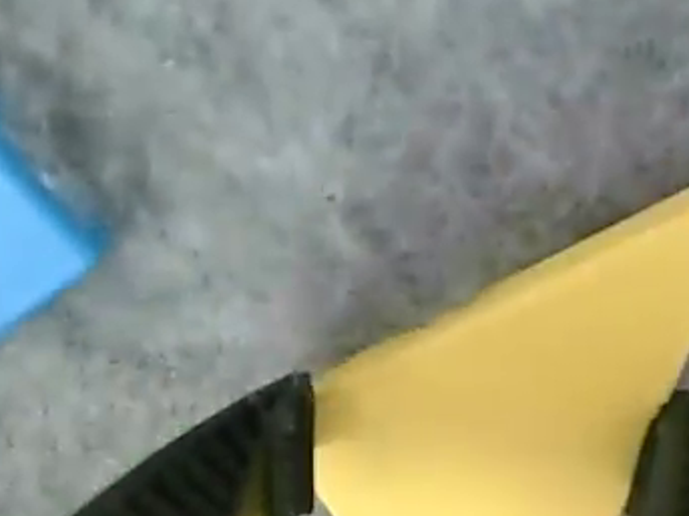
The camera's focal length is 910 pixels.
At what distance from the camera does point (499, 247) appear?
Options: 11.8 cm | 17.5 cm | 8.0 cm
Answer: 11.8 cm
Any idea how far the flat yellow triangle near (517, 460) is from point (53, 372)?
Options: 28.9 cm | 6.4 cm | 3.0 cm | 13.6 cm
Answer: 6.4 cm
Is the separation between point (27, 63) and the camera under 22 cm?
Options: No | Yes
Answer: Yes
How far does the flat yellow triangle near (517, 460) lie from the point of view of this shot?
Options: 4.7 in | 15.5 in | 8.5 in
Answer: 4.7 in
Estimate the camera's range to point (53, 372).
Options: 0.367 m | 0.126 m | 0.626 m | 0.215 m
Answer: 0.126 m
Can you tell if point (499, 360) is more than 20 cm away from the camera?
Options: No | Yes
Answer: No
